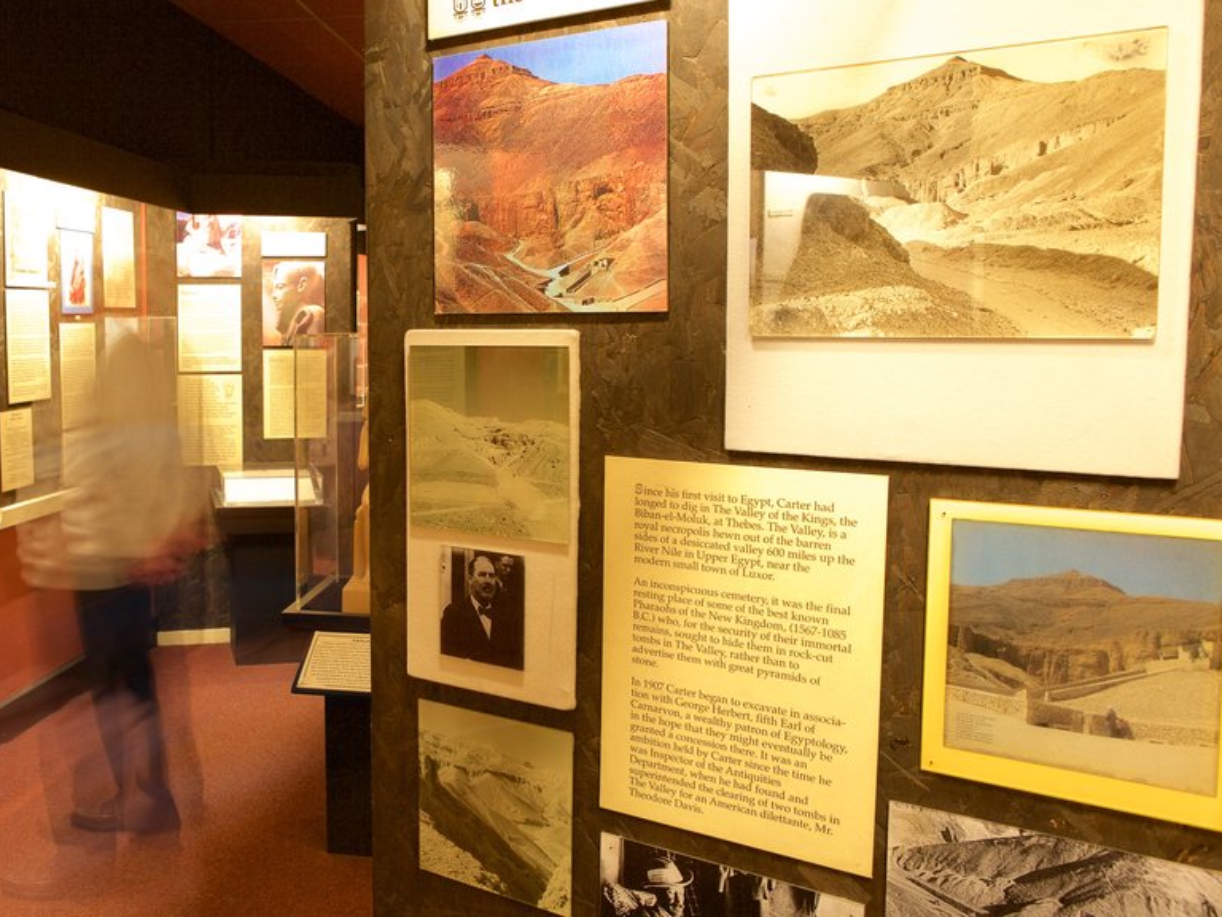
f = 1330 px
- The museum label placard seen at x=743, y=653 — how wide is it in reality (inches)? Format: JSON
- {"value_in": 14.2}
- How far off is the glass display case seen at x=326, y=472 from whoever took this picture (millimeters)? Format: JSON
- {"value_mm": 4064}
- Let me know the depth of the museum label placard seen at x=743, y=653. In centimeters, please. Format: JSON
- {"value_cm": 174.6}
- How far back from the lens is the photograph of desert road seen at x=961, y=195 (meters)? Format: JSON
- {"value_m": 1.555}
